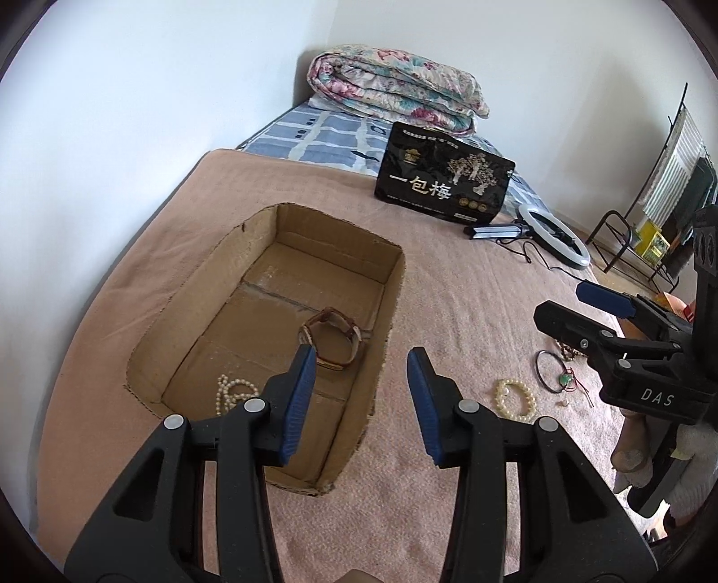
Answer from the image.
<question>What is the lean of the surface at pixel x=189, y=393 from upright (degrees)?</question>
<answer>89</answer>
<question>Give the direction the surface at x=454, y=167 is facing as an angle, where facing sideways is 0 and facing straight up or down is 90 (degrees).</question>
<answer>5</answer>
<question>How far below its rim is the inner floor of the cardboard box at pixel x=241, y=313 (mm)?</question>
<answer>53</answer>
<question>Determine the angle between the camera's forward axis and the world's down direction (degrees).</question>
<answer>42</answer>
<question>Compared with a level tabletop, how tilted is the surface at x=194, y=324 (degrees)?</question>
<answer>79</answer>
